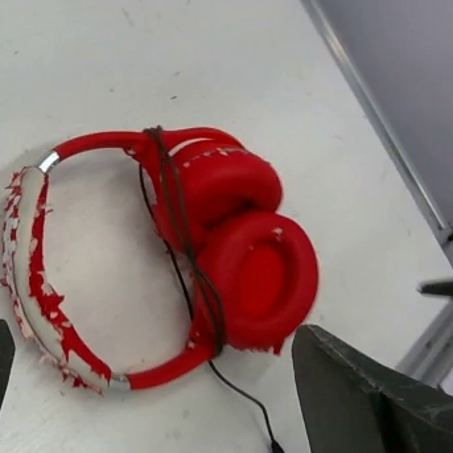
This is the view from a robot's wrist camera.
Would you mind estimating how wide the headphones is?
7.1 in
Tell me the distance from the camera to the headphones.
13.3 in
